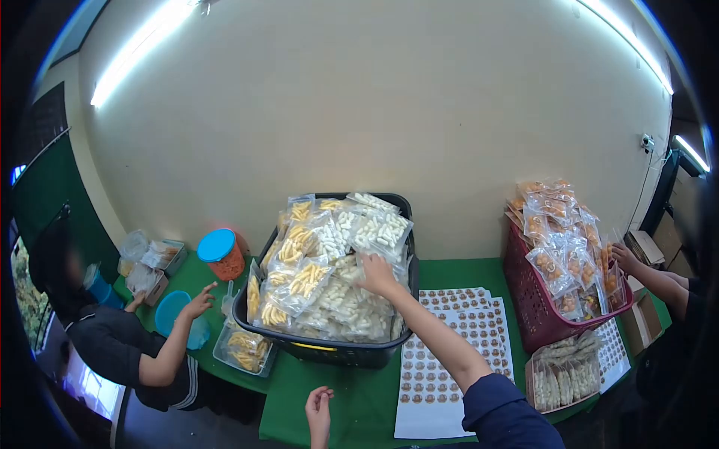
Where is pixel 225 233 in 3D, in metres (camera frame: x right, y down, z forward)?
(-0.649, 0.026, 0.941)

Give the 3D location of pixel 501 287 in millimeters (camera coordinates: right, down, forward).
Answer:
(587, 251, 824)

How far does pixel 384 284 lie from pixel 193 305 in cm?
63.1

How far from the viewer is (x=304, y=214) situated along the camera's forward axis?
70.9cm

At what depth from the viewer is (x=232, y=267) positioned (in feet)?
3.18

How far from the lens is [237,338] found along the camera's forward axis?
2.130ft

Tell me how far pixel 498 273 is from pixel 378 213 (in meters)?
0.63

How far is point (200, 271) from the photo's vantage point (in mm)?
1277

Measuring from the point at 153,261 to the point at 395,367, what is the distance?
1.45 m

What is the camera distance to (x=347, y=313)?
506mm

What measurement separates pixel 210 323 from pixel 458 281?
109.9 centimetres

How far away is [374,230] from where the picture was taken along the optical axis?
65.0 cm

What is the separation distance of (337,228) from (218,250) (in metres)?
0.61

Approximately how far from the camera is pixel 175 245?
3.773ft

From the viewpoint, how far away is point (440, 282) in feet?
2.94

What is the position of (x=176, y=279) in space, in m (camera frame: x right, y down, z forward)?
(-1.129, 0.310, 1.014)

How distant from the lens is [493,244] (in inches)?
34.94

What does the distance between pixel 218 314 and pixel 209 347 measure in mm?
208
